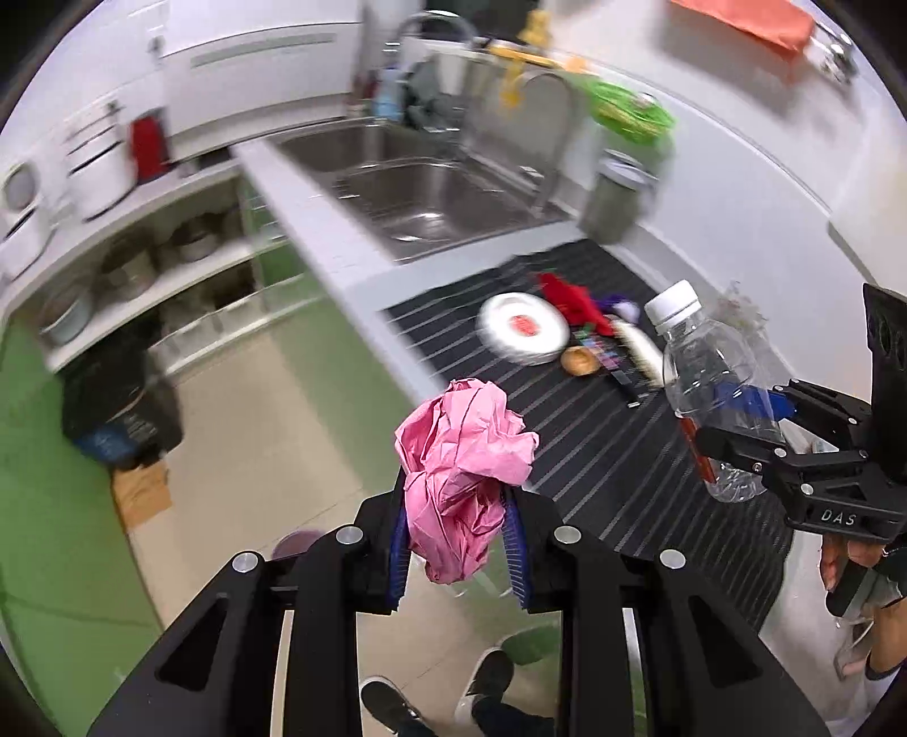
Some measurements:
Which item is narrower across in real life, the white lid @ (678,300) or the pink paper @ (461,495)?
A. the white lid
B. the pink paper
A
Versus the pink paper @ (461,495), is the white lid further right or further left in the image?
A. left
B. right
B
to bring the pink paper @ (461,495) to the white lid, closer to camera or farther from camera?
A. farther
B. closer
A
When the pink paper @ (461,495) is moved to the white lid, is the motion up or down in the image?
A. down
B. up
B
